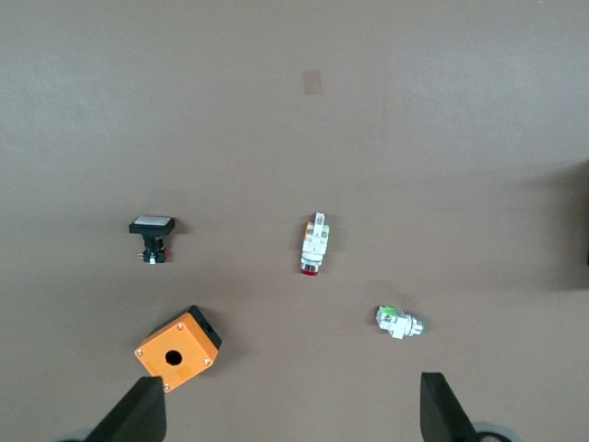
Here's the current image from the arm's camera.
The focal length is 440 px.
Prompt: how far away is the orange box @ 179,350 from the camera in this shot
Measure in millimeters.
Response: roughly 563 millimeters

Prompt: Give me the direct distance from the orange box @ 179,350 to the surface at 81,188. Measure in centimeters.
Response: roughly 25.3 centimeters

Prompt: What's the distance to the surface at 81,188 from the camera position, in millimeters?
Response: roughly 597 millimeters

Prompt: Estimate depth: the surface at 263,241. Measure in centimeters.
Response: roughly 60.2 centimeters

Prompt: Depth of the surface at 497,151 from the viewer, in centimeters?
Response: roughly 56.9 centimeters

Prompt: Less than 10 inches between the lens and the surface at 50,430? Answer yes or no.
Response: no

